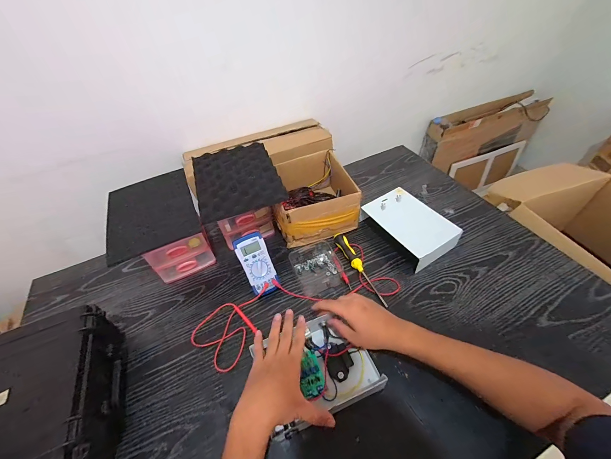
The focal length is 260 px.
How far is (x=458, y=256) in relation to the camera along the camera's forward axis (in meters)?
0.654

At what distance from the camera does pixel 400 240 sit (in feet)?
2.045

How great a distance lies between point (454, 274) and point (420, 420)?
12.53 inches

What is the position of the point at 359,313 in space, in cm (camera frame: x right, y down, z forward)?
(9.0, 14.2, 44.5)

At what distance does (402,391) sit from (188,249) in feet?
1.766

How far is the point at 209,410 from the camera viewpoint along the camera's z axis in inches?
18.79

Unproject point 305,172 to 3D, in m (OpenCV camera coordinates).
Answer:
(0.001, -0.169, 0.780)

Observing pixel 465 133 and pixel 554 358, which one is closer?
pixel 554 358

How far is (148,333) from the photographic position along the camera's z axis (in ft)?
1.852

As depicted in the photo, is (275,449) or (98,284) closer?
(275,449)

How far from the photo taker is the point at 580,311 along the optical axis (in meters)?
0.561

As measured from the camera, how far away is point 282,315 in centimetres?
50.6

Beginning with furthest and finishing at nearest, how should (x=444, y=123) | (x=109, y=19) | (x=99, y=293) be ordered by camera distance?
(x=444, y=123) > (x=109, y=19) > (x=99, y=293)

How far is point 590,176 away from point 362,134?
1838 millimetres

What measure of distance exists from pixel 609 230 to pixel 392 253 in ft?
2.866

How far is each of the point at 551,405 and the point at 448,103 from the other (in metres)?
1.912

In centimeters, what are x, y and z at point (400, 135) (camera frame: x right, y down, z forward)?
(81.0, -79.8, 225.4)

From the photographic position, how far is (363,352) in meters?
0.507

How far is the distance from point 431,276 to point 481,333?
14.5cm

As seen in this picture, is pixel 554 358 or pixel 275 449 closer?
pixel 275 449

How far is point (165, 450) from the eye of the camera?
0.440 metres

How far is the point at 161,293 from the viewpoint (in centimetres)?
64.8

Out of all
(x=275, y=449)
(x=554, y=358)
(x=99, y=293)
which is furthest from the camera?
(x=99, y=293)
